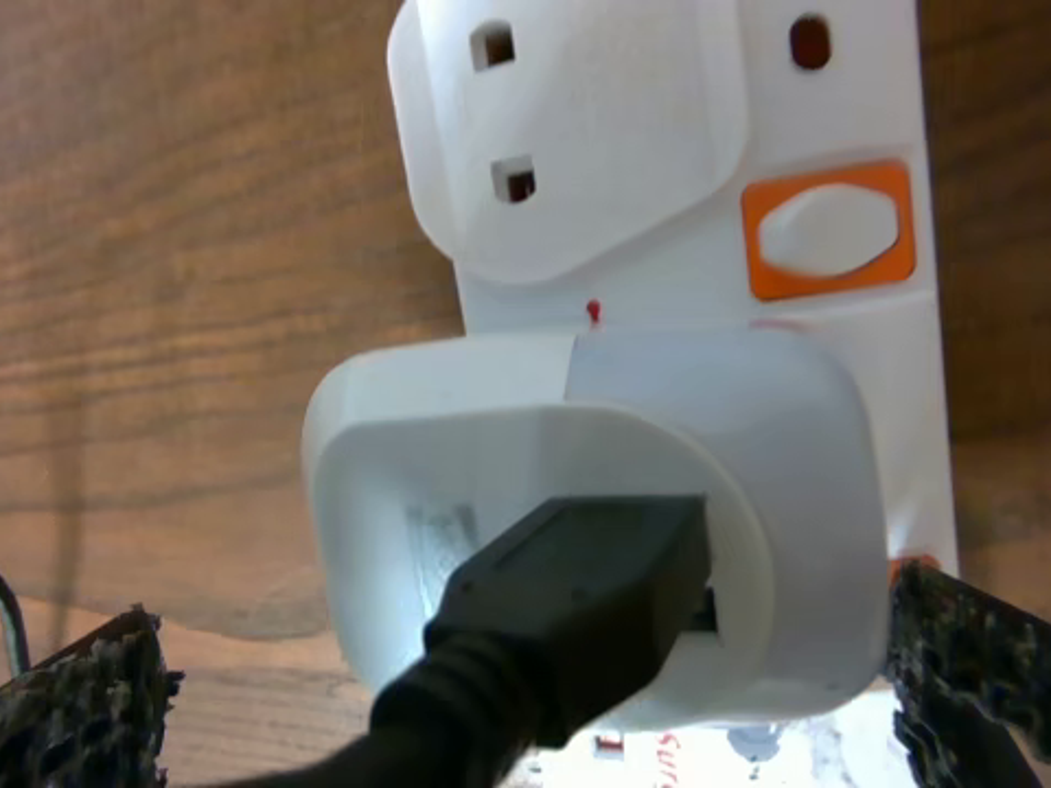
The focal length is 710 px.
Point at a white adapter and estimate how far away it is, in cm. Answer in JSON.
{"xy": [664, 149], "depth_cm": 9.2}
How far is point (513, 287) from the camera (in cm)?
10.4
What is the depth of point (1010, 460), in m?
0.110
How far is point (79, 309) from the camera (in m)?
0.175
